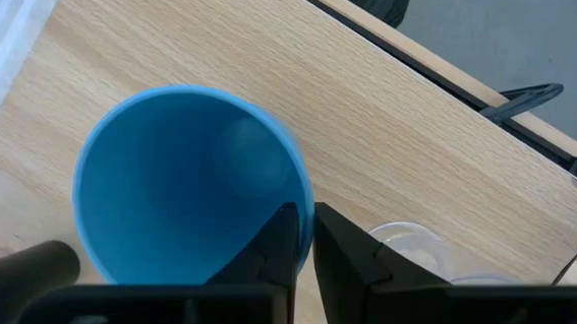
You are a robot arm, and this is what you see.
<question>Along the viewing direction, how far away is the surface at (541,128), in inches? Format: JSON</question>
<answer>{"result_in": 13.1}</answer>
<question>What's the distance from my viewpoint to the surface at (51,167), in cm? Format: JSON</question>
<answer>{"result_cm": 20.9}</answer>
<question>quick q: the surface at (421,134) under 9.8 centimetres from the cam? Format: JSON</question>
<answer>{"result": false}</answer>
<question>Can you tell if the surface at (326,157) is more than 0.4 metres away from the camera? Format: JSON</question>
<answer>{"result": false}</answer>
